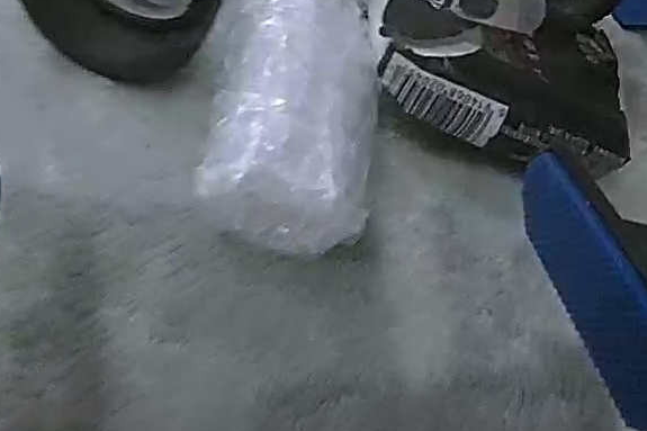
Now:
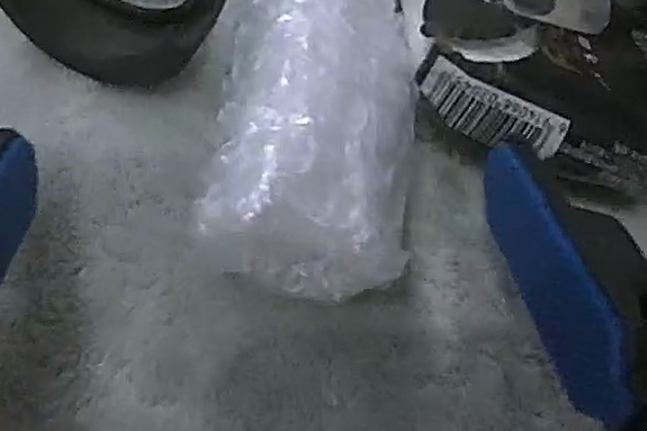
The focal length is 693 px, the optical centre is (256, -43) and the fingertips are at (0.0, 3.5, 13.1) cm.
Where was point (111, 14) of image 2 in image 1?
[123, 23]
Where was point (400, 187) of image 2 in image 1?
[363, 158]
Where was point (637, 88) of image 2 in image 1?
[577, 83]
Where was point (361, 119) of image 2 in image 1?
[329, 103]
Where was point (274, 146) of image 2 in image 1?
[258, 122]
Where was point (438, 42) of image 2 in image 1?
[394, 41]
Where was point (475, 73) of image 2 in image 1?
[425, 67]
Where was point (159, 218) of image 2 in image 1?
[165, 188]
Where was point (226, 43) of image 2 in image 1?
[219, 44]
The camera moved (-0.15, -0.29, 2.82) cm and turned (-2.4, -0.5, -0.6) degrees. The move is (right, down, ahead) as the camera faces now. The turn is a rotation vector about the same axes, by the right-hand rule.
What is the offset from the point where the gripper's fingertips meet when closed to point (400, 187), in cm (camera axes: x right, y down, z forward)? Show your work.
In image 1: (363, 158)
Lens distortion: significant, but it mostly cancels in the depth
With the camera's turn undone = (363, 158) rotated by (2.4, 0.5, 0.6) degrees = (366, 128)
Disparity in y = 128 − 187 = -59 px
Pixels from centre = 128 − (-43) = 171 px
Depth = (focal length × move down − pixels from centre × move ahead) / disparity = (693 × (-0.29) − 171 × 2.82) / (-59) = (-200.97 − 482.22) / (-59) = -683.19 / (-59) = 11.6 cm
Right of the camera ≈ 2.5 cm
Down from the camera ≈ 4.1 cm
Offset = (right, down, depth) − fingertips = (2.5, 4.1, 11.6) − (0.0, 3.5, 13.1) = (2.5, 0.6, -1.5) cm
Between the fingers? maybe
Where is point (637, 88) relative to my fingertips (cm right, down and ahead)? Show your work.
In image 1: (577, 83)
Lens distortion: too large to triangulate
Depth by eye ≈ 13.0 cm
Right of the camera ≈ 8.1 cm
Down from the camera ≈ 2.8 cm
Offset = (right, down, depth) − fingertips = (8.1, 2.8, 13.0) − (0.0, 3.5, 13.1) = (8.1, -0.7, -0.1) cm
Between the fingers? no
